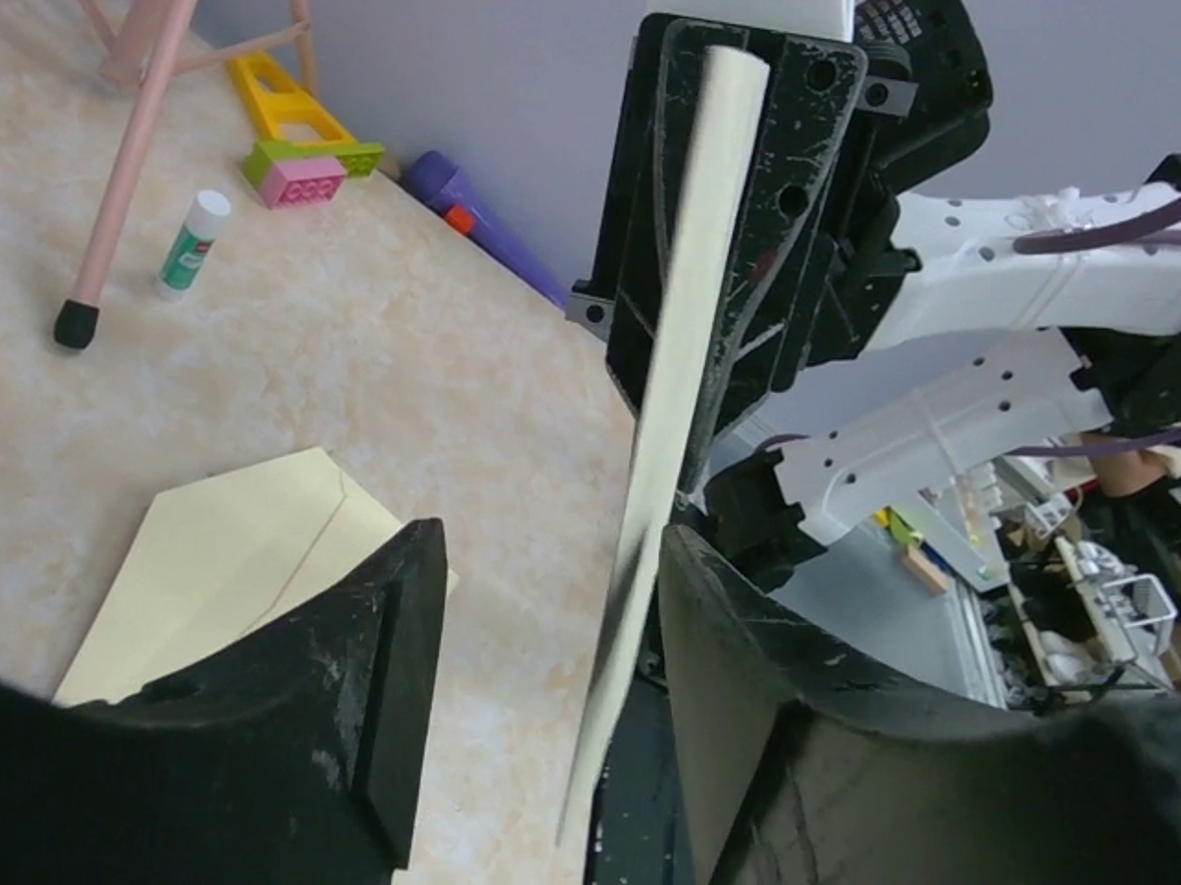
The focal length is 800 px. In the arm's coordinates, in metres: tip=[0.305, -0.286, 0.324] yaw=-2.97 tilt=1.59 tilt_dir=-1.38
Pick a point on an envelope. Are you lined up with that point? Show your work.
Envelope: pixel (253, 535)
Spot straight below the gripper: (137, 878)
Offset right in the image ~ 0.005 m
Offset up in the image ~ 0.179 m
Image right, in the arm's axes = (cos(yaw), sin(yaw)) = (cos(-2.97), sin(-2.97)) = (-0.985, -0.171)
Image up, in the arm's axes = (-sin(yaw), cos(yaw)) = (0.171, -0.985)
Move = offset right * image right + offset up * image up = 0.005 * (-0.985, -0.171) + 0.179 * (0.171, -0.985) = (0.026, -0.177) m
Target = tip + move = (0.305, -0.286) + (0.026, -0.177) = (0.331, -0.463) m
Distance to move = sqrt(0.026**2 + (-0.177)**2) = 0.179 m
Lined up (within 0.02 m)? 0.179 >= 0.02, so no
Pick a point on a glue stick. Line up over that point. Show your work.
Glue stick: pixel (209, 207)
Spot straight below the gripper: (137, 878)
Offset right in the image ~ -0.088 m, after correcting for the viewing angle (in raw pixels, the point is right of the landing spot)
Offset up in the image ~ 0.322 m
Image right, in the arm's axes = (cos(yaw), sin(yaw)) = (cos(-2.97), sin(-2.97)) = (-0.985, -0.171)
Image up, in the arm's axes = (-sin(yaw), cos(yaw)) = (0.171, -0.985)
Move = offset right * image right + offset up * image up = -0.088 * (-0.985, -0.171) + 0.322 * (0.171, -0.985) = (0.142, -0.302) m
Target = tip + move = (0.305, -0.286) + (0.142, -0.302) = (0.447, -0.588) m
Distance to move = sqrt(0.142**2 + (-0.302)**2) = 0.334 m
Lined up before moving (within 0.02 m)? 0.334 >= 0.02, so no
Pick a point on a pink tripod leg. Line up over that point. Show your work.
Pink tripod leg: pixel (80, 312)
Spot straight below the gripper: (137, 878)
Offset right in the image ~ -0.125 m
Offset up in the image ~ 0.258 m
Image right, in the arm's axes = (cos(yaw), sin(yaw)) = (cos(-2.97), sin(-2.97)) = (-0.985, -0.171)
Image up, in the arm's axes = (-sin(yaw), cos(yaw)) = (0.171, -0.985)
Move = offset right * image right + offset up * image up = -0.125 * (-0.985, -0.171) + 0.258 * (0.171, -0.985) = (0.167, -0.233) m
Target = tip + move = (0.305, -0.286) + (0.167, -0.233) = (0.472, -0.519) m
Distance to move = sqrt(0.167**2 + (-0.233)**2) = 0.287 m
Lined up before moving (within 0.02 m)? 0.287 >= 0.02, so no
